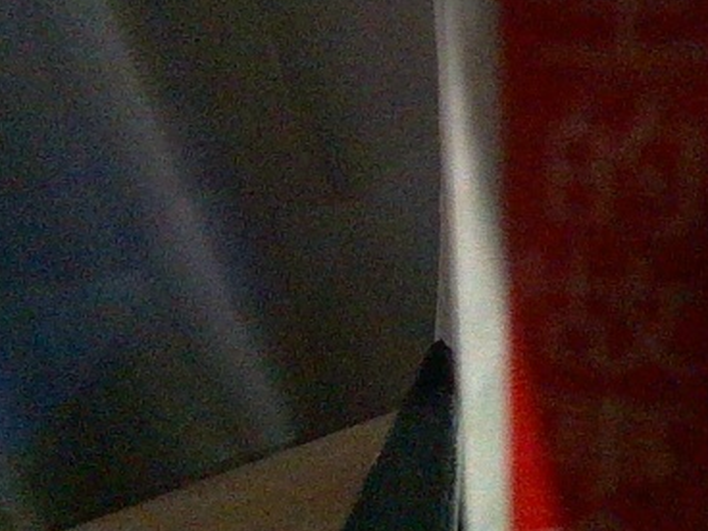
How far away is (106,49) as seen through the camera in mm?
357

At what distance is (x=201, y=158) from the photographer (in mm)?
388

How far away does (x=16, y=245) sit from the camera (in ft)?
1.279

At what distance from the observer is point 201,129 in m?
0.381

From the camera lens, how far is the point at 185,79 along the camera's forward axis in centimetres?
36.9

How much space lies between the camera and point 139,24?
35.5 centimetres

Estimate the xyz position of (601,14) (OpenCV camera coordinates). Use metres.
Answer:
(0.018, -0.018, 0.053)

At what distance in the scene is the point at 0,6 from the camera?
34.3cm

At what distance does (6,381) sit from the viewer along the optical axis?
416 millimetres

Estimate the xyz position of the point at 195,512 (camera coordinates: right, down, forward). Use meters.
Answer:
(-0.066, 0.103, 0.335)

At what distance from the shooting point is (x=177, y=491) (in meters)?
0.359

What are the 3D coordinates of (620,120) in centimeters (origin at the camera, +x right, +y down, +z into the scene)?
(2.0, -1.1, 5.5)
